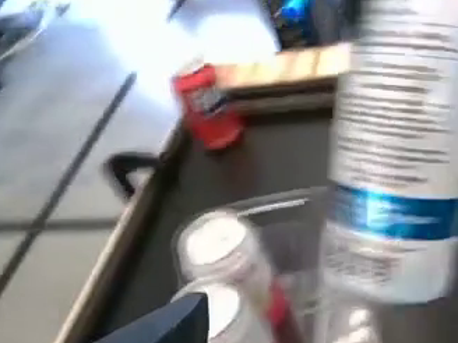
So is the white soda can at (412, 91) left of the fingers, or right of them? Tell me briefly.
The white soda can at (412, 91) lies to the gripper's right.

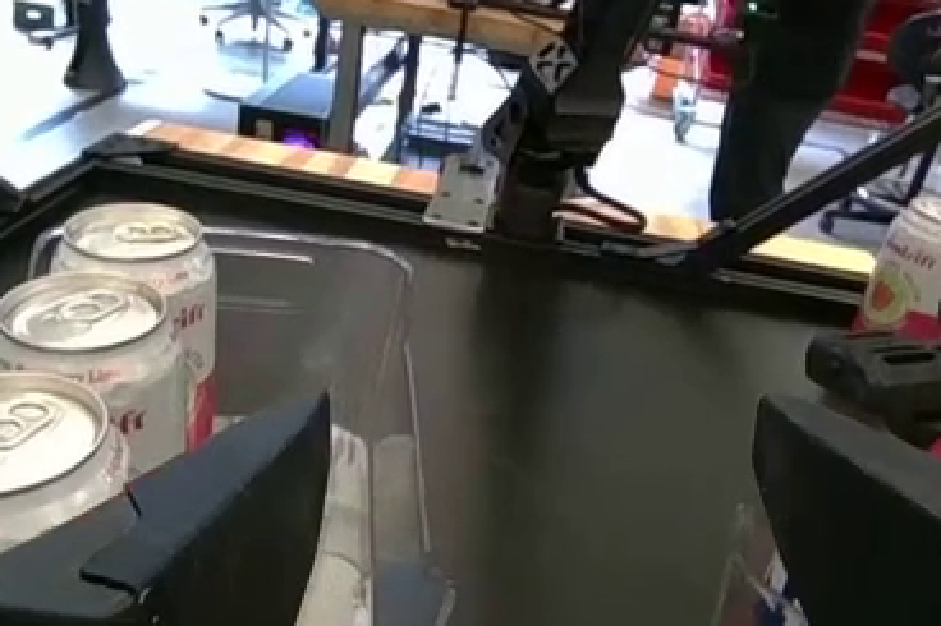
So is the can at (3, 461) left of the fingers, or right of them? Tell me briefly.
The can at (3, 461) lies to the gripper's left.

